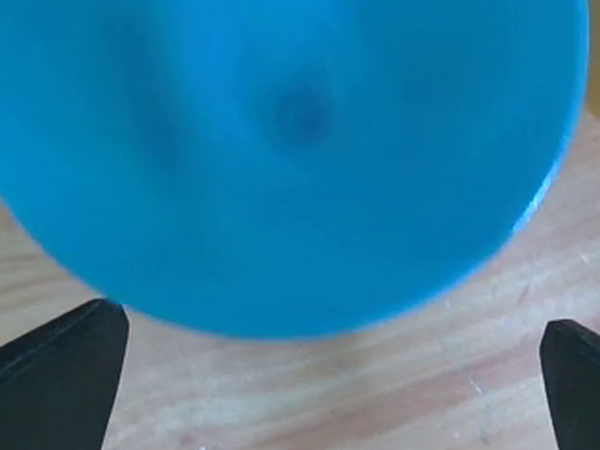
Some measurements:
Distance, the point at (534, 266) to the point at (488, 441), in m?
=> 0.068
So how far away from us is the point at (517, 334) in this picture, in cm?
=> 26.2
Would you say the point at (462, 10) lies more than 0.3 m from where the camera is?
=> no
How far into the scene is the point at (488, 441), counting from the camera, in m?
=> 0.264
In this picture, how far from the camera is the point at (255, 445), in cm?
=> 26.7
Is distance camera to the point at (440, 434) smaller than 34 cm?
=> yes
